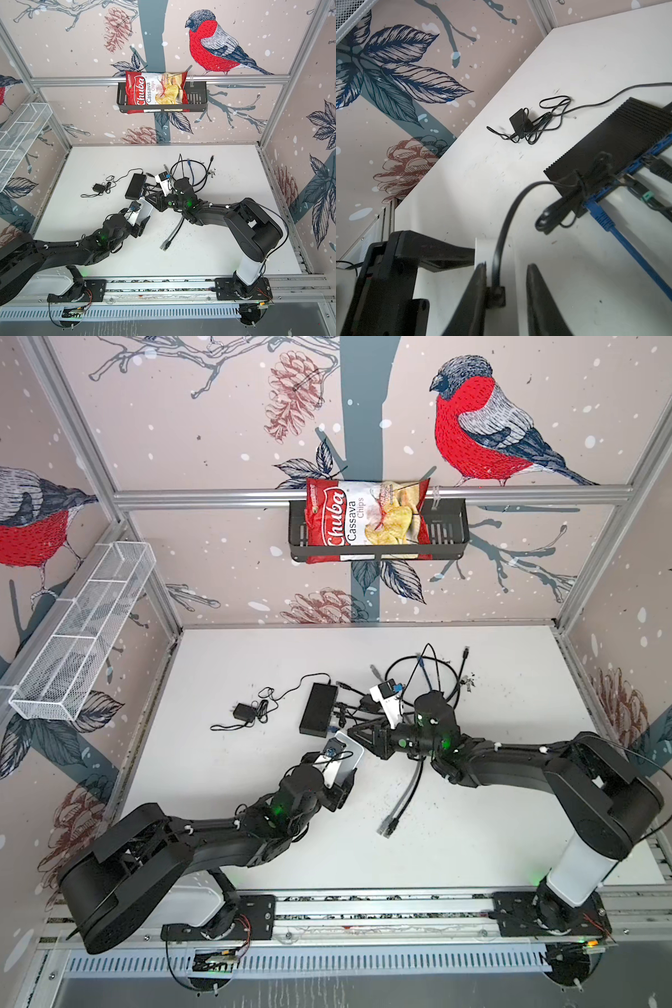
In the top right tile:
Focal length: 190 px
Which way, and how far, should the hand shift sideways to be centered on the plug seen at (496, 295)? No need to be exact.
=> Left: 4 millimeters.
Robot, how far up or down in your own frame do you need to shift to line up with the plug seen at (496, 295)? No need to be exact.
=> Down: 6 millimeters.
